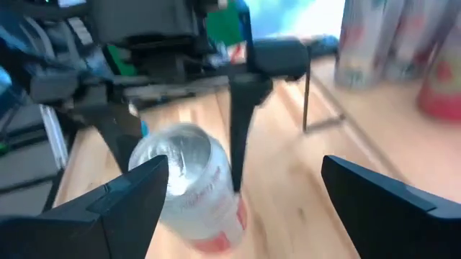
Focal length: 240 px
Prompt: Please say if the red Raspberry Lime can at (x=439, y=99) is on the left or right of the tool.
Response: Looks like right.

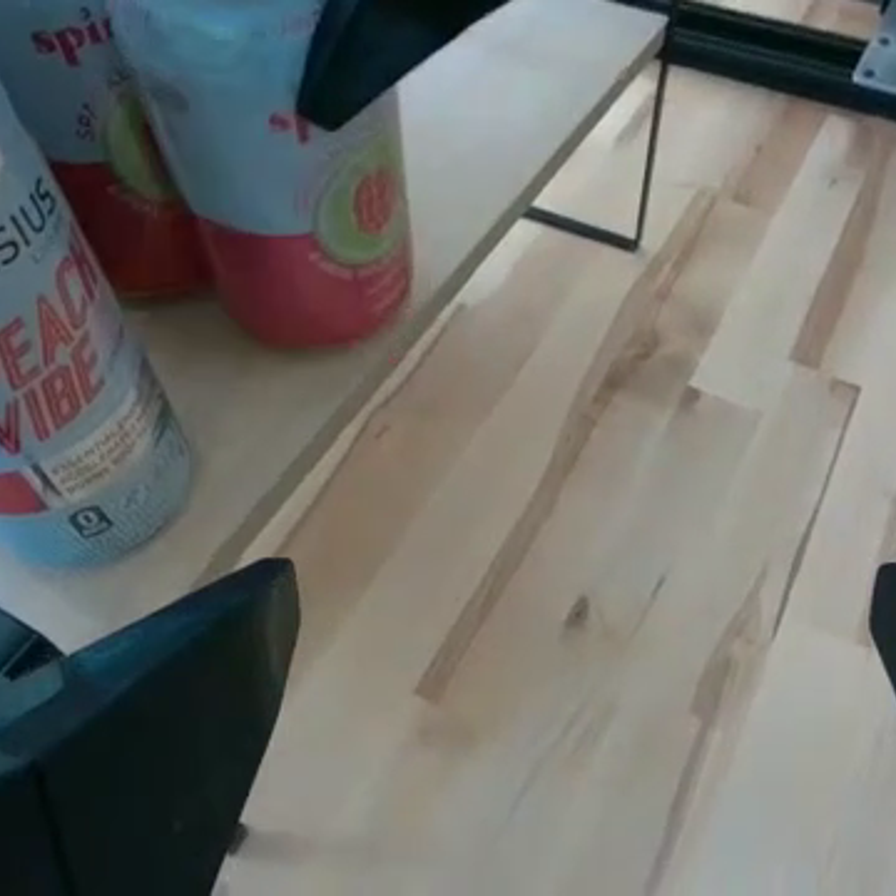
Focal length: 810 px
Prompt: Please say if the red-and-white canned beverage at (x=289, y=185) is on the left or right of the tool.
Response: Looks like left.

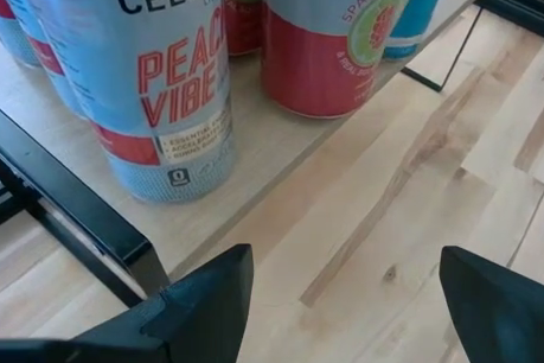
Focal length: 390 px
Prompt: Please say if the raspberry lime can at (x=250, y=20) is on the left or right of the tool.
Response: Looks like left.

